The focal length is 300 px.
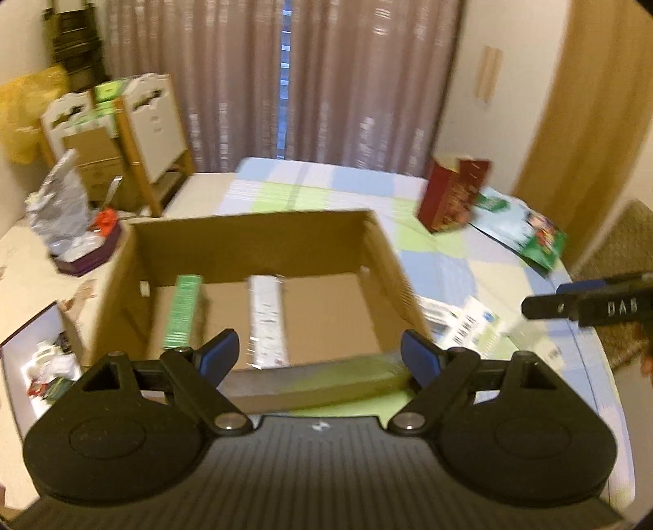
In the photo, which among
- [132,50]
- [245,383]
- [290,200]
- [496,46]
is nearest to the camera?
[245,383]

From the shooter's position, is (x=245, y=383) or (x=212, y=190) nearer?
(x=245, y=383)

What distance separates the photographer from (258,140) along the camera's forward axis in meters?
1.580

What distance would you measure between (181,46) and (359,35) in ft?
2.963

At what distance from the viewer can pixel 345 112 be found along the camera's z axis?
4.770 feet

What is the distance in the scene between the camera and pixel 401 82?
1288mm

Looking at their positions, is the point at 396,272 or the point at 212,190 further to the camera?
the point at 212,190

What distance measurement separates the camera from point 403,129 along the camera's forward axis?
1462 millimetres

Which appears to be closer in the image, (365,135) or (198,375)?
(198,375)

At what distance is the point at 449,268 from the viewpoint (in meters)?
0.523

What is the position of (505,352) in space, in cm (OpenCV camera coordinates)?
(29.2, 14.6, 40.1)

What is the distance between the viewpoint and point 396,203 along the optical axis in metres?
0.650

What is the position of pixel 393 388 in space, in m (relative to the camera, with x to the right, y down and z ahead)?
(0.088, 0.156, 0.339)

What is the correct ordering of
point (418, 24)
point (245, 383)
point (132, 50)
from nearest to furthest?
point (245, 383)
point (418, 24)
point (132, 50)

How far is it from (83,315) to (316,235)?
0.733 m

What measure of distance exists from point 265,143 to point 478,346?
153.0 centimetres

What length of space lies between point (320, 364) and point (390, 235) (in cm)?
38.0

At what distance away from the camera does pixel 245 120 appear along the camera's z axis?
148.8 centimetres

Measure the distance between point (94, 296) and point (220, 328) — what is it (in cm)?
61.5

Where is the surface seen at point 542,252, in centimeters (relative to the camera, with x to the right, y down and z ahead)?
(47.0, -1.7, 52.2)

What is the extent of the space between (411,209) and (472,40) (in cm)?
98.6

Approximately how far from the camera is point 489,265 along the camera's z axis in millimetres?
541

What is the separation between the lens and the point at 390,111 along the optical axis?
140.9 cm
